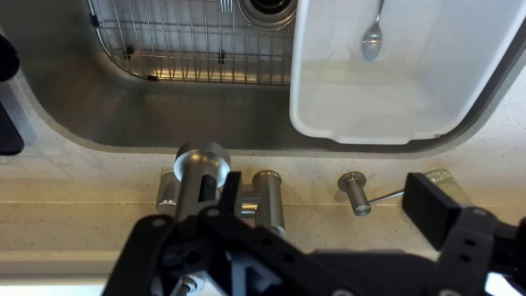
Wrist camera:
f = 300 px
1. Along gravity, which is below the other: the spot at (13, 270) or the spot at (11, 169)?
The spot at (11, 169) is lower.
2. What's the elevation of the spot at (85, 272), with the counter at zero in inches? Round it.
It's 5 inches up.
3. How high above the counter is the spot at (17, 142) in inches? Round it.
Its height is 2 inches.
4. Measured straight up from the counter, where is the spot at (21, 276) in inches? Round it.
It's 6 inches up.
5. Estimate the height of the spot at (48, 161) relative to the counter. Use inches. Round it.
Its height is 0 inches.
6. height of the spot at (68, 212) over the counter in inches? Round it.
It's 1 inch up.
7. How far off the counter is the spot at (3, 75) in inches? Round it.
Its height is 1 inch.
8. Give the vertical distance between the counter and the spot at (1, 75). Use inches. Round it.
Its height is 1 inch.
